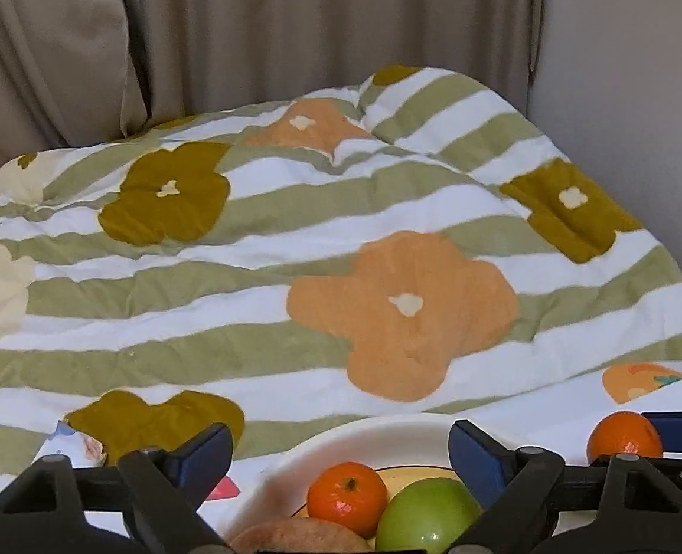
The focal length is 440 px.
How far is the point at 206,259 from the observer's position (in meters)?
0.635

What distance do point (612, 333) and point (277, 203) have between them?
0.503 m

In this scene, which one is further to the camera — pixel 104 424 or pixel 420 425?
pixel 104 424

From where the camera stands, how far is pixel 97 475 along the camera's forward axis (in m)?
0.084

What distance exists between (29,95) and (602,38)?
55.23 inches

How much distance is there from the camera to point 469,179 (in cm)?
68.2

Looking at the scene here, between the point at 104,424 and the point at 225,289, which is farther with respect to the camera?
the point at 225,289

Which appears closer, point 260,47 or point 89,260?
point 89,260

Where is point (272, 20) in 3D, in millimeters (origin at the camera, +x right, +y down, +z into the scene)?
(-167, -647, 957)

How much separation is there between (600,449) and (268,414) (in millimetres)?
367

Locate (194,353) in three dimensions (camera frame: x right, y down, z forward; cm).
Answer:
(-18.1, 9.1, 51.8)

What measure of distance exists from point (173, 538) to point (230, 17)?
112.1 centimetres

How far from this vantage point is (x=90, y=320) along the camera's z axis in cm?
57.1

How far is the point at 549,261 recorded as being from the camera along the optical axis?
583mm

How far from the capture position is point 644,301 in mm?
483

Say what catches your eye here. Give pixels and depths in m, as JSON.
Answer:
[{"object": "bowl", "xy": [394, 433], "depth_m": 0.212}, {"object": "floral striped quilt", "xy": [287, 274], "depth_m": 0.601}, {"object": "green apple", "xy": [426, 514], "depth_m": 0.158}]

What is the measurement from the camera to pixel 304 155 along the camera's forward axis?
73.7cm

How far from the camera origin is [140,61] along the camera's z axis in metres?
0.867
